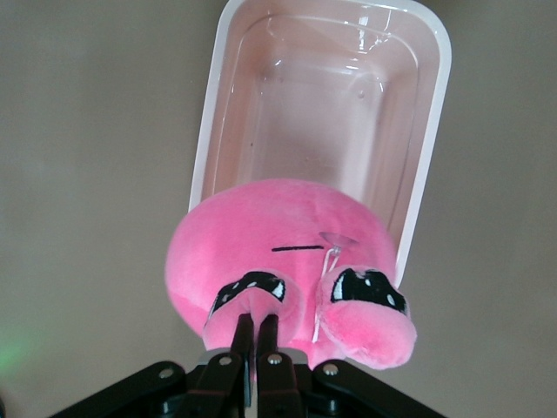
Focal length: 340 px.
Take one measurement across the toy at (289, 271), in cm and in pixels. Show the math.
Actual size ≈ 16.1 cm
Endpoints: (166, 267), (393, 276)
Size in pixels = √((393 - 166)² + (276 - 267)²) = 227 px
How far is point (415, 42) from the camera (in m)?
0.361
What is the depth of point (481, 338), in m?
0.503
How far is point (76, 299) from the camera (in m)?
0.521
